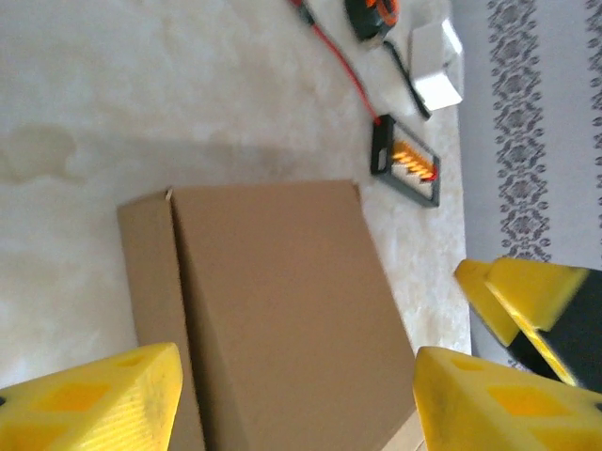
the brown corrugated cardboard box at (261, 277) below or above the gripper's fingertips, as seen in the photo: Above
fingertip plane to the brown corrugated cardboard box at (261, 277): 8.2 cm
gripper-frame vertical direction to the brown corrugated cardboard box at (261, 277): Down
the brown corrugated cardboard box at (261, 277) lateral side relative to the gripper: Left
